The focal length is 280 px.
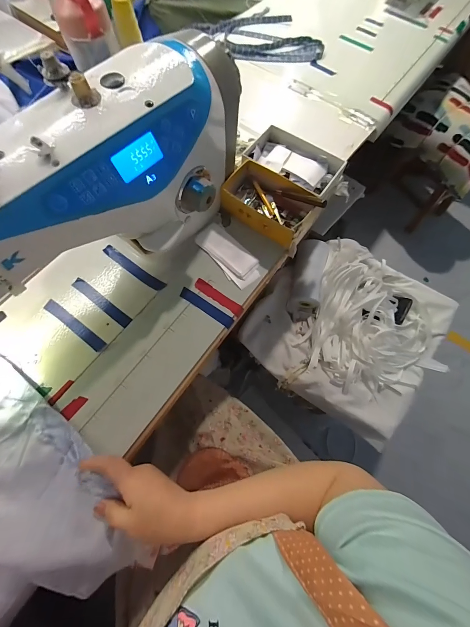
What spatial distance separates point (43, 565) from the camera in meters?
0.304

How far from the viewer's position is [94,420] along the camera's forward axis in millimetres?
374

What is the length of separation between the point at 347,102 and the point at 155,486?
83.0 centimetres

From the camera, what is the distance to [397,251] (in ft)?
4.335

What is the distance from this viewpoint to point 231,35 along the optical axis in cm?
69.1

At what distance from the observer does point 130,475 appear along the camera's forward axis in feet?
1.053

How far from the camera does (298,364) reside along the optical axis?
2.024 ft

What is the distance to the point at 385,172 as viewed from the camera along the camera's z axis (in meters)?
1.377

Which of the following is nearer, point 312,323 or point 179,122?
point 179,122

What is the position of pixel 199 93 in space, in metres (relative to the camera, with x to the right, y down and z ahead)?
(-0.038, -0.241, 0.292)

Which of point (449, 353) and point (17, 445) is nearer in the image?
point (17, 445)

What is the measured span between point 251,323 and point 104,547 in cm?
44.8

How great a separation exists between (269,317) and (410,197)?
1.140 metres

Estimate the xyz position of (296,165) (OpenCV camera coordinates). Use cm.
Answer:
(11.1, -26.6, 48.1)

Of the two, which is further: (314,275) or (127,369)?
(314,275)

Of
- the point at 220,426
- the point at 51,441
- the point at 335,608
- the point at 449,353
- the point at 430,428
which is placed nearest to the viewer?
the point at 335,608

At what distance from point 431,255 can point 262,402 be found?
1.060 metres

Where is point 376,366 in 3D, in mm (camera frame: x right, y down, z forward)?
(312, 116, 608)

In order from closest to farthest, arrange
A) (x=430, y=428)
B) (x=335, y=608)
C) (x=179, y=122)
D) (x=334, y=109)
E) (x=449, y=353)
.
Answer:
(x=335, y=608) → (x=179, y=122) → (x=334, y=109) → (x=449, y=353) → (x=430, y=428)

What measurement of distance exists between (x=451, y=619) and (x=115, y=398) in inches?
14.38

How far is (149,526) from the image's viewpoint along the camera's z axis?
0.308 m

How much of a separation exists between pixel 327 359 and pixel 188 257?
380 millimetres

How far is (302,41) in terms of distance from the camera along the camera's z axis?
2.225ft
